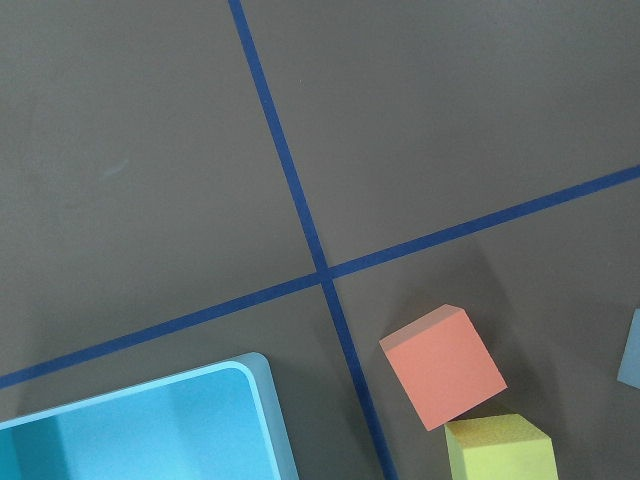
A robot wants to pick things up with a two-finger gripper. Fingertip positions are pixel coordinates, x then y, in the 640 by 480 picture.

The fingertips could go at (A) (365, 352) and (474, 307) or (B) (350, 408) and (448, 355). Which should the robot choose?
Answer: A

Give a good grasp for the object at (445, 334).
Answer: [[387, 388], [486, 334]]

